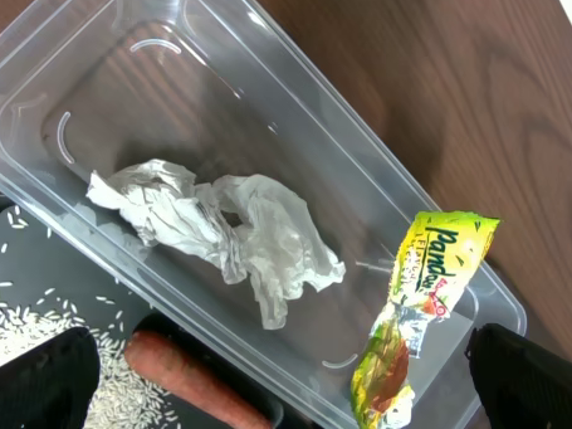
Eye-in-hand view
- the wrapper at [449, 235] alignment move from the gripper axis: 9.5 centimetres right, then 4.5 centimetres down
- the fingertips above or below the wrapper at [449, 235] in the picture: below
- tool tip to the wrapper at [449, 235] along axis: 12.7 centimetres
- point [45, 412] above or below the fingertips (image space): below
